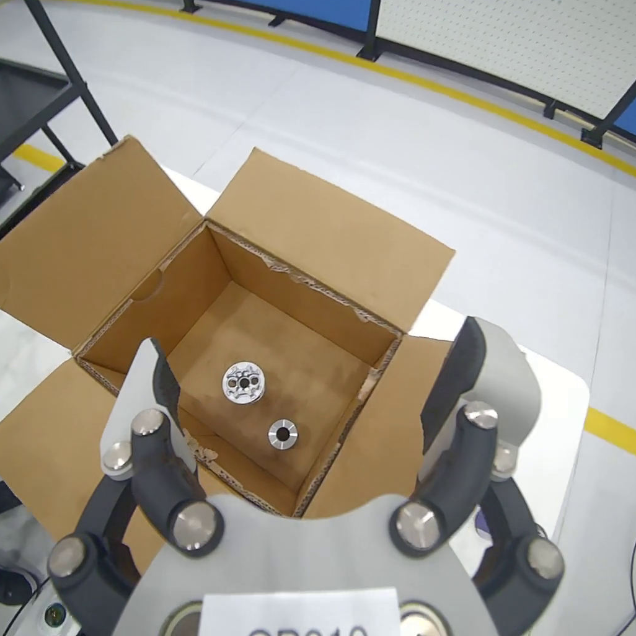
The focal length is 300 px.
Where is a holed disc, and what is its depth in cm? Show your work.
Location: (241, 384)
Edge pixels: (222, 383), (265, 383)
Apparent size = 265 − 222 = 43 px
Actual size ≈ 5.8 cm
Depth = focal length × actual size / apparent size = 300 × 5.8 / 43 = 40.5 cm
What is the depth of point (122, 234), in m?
0.332
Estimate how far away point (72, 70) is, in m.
0.583
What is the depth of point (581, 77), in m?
1.521
